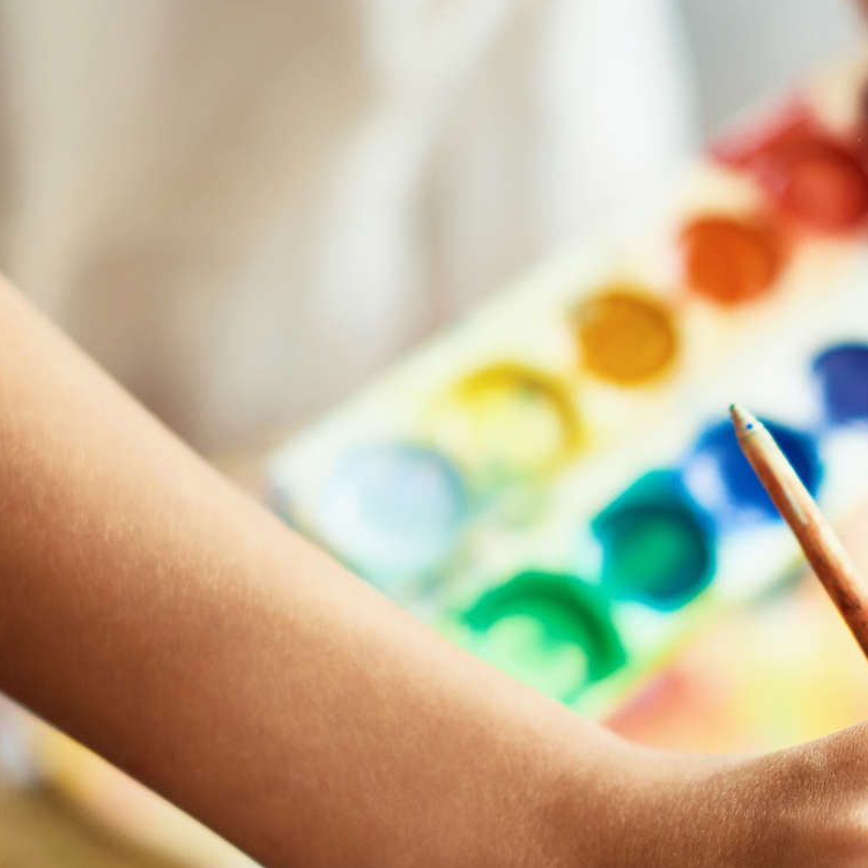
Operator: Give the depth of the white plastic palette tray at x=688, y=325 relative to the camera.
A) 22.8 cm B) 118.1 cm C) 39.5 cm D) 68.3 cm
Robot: C
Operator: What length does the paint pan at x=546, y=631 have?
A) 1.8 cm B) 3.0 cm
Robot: B
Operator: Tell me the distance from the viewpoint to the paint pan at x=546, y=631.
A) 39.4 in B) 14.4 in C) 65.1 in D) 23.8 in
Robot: B
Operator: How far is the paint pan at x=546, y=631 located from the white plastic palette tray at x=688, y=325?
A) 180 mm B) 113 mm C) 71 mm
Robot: C
